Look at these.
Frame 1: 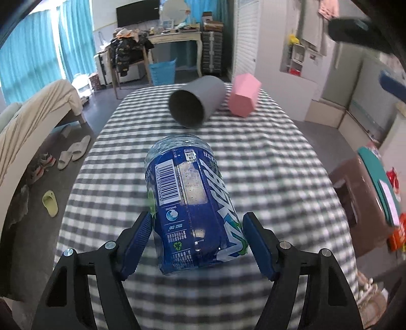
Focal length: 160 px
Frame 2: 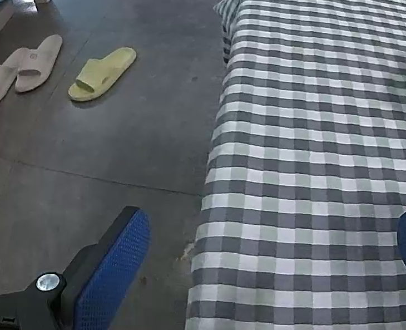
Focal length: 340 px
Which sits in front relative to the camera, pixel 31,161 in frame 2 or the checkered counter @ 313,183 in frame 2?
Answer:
the checkered counter @ 313,183 in frame 2
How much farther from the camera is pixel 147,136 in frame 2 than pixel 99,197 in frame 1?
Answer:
71.3 centimeters
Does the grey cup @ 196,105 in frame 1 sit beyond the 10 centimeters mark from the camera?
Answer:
yep
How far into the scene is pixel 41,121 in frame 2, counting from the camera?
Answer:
93.2 centimeters
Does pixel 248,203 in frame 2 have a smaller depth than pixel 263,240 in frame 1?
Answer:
nope
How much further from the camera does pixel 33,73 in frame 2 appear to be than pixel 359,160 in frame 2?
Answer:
80.7 centimeters
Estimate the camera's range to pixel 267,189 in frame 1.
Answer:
17.2 centimeters
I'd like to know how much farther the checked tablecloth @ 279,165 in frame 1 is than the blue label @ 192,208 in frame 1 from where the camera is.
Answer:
9.9 centimeters
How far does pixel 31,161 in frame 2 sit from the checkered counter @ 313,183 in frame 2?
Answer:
84.7 centimeters
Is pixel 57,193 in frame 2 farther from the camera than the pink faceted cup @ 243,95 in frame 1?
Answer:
yep
